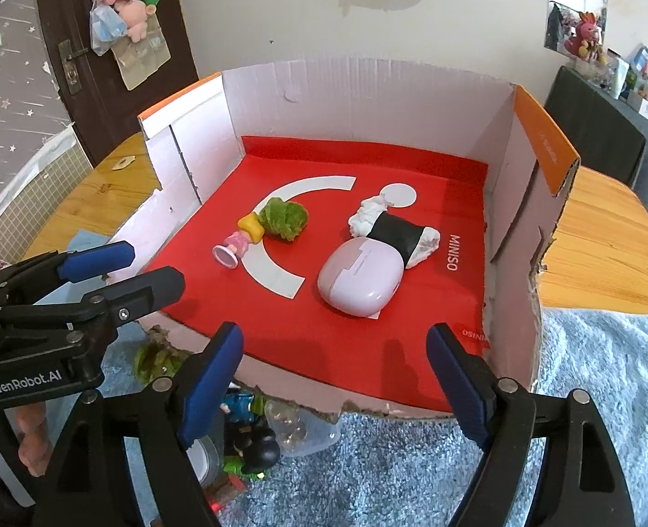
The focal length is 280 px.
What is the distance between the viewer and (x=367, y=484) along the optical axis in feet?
0.366

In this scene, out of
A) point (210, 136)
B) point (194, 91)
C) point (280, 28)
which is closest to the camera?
point (194, 91)

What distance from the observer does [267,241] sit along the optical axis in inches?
8.57

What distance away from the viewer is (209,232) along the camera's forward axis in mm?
233

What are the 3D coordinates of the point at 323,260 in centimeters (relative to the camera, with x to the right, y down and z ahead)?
(0.0, -0.2, 20.0)

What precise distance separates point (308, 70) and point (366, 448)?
0.283 m

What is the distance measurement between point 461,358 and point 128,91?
151.3 centimetres

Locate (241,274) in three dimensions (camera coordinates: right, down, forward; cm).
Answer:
(-6.0, 0.8, 19.9)

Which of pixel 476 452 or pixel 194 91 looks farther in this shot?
pixel 194 91

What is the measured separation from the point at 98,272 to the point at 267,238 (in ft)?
0.437

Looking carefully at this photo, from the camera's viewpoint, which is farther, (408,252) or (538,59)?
(538,59)

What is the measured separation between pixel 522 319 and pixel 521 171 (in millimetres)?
98

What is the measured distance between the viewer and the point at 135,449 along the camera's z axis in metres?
0.125

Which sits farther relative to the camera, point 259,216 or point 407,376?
point 259,216

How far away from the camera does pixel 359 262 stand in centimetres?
16.4

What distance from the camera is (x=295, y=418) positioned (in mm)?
129

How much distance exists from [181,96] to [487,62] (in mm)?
1201

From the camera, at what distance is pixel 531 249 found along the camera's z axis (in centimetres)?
12.1

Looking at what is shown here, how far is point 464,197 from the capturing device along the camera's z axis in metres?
0.222

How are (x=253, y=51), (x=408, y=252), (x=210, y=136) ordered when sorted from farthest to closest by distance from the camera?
(x=253, y=51) → (x=210, y=136) → (x=408, y=252)

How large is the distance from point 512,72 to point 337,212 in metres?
1.197

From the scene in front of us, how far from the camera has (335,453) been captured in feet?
0.408

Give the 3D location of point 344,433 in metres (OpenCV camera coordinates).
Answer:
(0.010, 0.090, 0.131)
